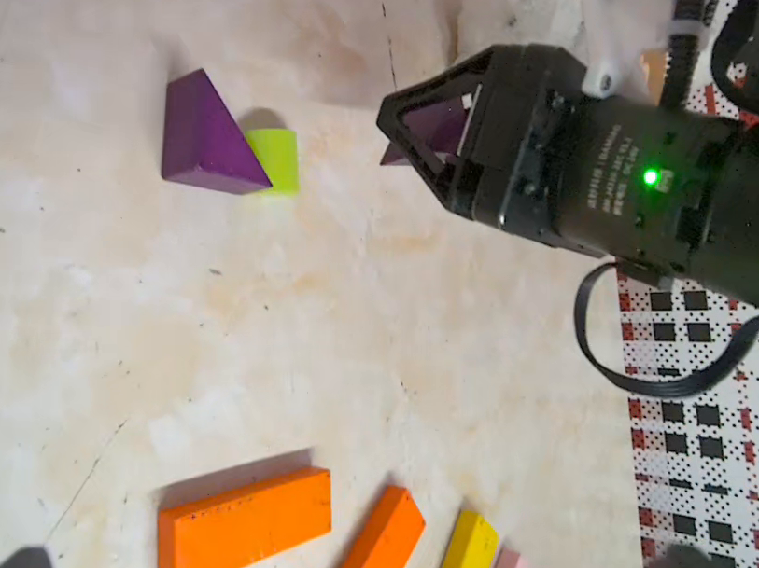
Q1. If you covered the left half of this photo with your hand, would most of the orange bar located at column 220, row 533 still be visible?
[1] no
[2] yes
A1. [1]

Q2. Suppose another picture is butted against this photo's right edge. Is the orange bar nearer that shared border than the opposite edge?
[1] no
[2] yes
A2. [1]

